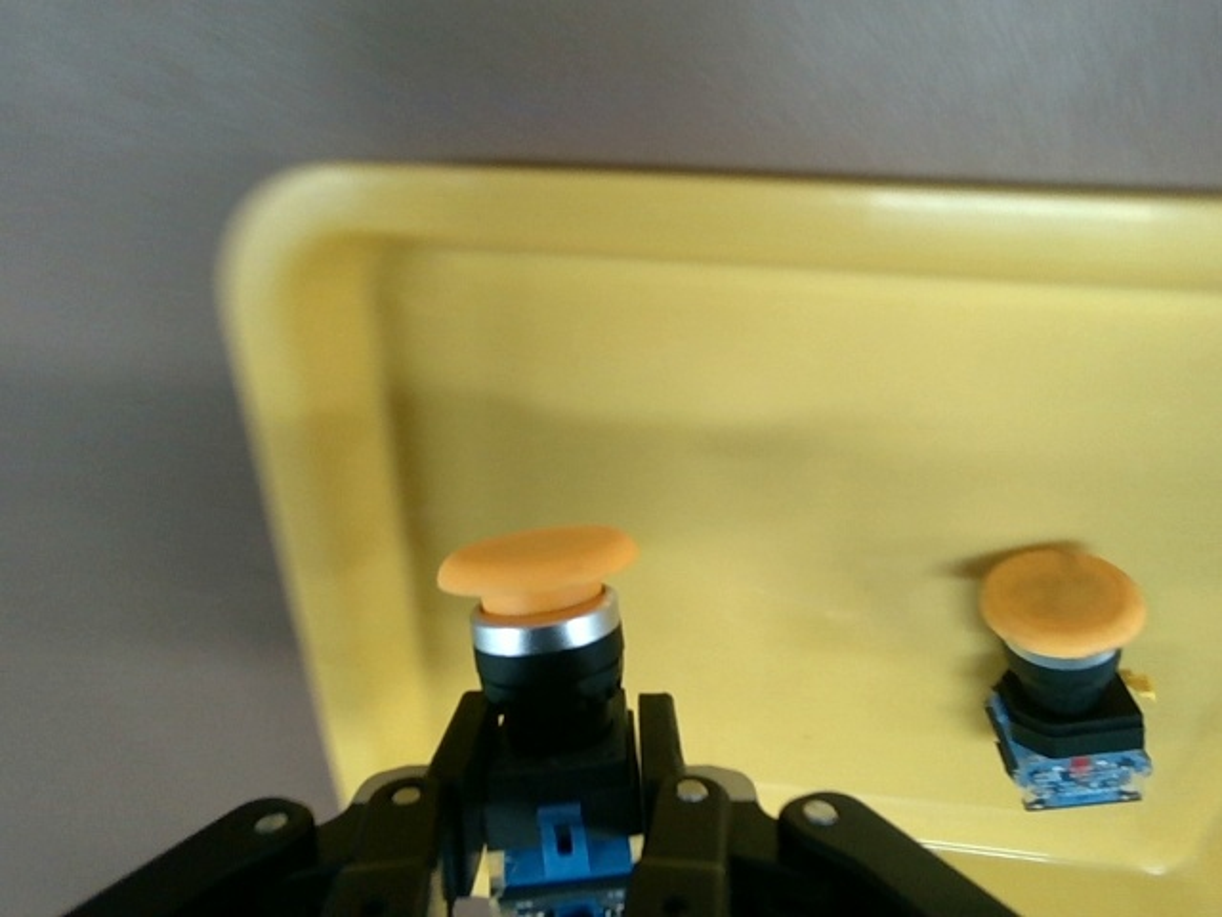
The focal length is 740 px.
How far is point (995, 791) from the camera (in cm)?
26.3
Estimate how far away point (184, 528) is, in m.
0.26
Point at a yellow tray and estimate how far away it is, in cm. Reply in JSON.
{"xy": [833, 392], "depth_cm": 20.0}
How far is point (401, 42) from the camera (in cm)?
17.3
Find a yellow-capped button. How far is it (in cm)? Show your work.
Location: (537, 572)
Edge pixels: (438, 581), (631, 562)
Size in the image = √((631 - 438)² + (581 - 562)²) = 194 px
Actual size ≈ 4.0 cm
Distance from the camera = focal length · actual size / size in the image = 740 · 4.0 / 194 = 15.3 cm
